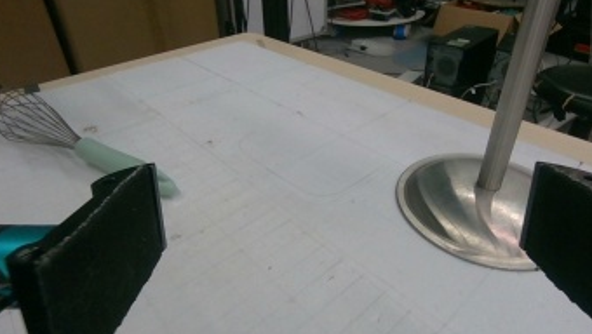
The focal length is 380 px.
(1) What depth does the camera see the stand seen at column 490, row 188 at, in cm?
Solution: 31.1 cm
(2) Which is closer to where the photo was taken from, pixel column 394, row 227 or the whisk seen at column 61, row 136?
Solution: pixel column 394, row 227
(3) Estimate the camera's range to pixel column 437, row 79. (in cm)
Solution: 170.7 cm
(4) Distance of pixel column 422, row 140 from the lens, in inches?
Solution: 16.1 in
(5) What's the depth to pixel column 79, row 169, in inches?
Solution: 15.2 in
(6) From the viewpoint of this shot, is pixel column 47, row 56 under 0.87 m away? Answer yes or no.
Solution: no
